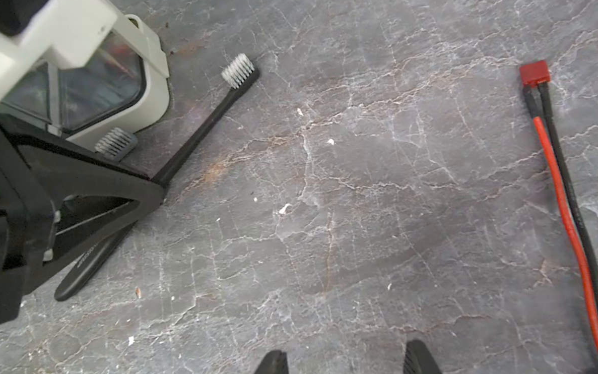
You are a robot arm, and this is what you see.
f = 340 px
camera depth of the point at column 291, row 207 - 0.205 m.
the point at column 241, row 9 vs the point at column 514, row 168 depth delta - 0.094 m.
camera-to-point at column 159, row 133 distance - 0.253 m.
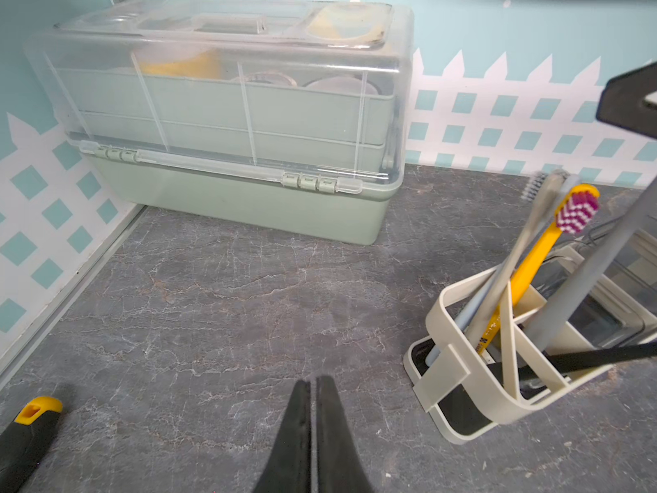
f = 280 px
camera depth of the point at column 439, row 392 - 0.226 m.
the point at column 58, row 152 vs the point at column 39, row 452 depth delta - 0.118 m.
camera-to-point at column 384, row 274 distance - 0.351 m.
